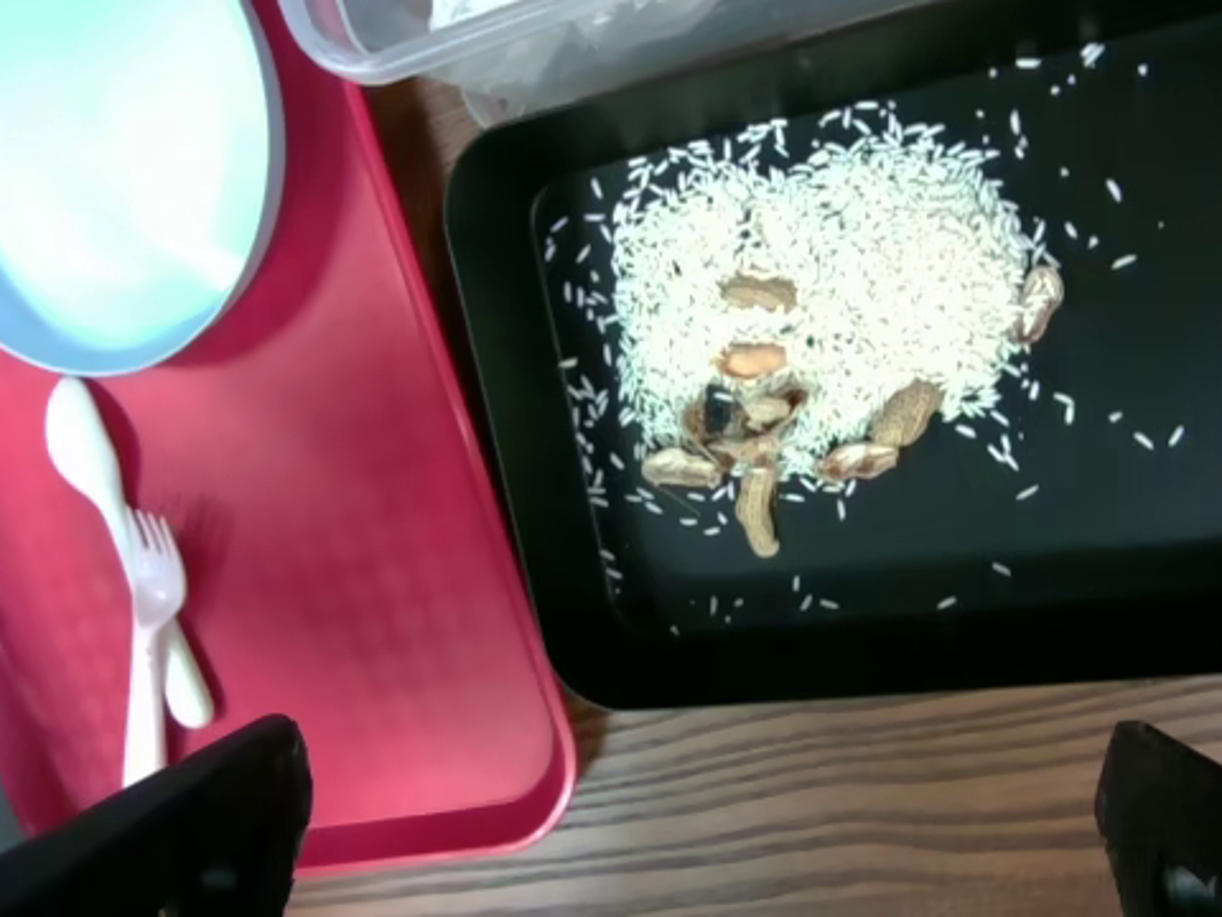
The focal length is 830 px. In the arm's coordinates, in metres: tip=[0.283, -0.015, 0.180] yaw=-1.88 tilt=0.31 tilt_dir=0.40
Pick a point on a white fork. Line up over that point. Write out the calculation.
White fork: pixel (159, 584)
Going straight down, the gripper lands at: (820, 454)
Error right in the image: about -0.275 m
Error up in the image: about -0.068 m
Image right, in the arm's axes = (cos(yaw), sin(yaw)) = (cos(-1.88), sin(-1.88)) = (-0.304, -0.953)
Image up, in the arm's axes = (-sin(yaw), cos(yaw)) = (0.953, -0.304)
Move = error right * image right + error up * image up = -0.275 * (-0.304, -0.953) + (-0.068) * (0.953, -0.304) = (0.019, 0.283) m
Target = tip + move = (0.283, -0.015) + (0.019, 0.283) = (0.302, 0.268) m
Distance to move = sqrt(0.019^2 + 0.283^2) = 0.284 m
Lined up before moving (within 0.02 m)? 0.284 >= 0.02, so no
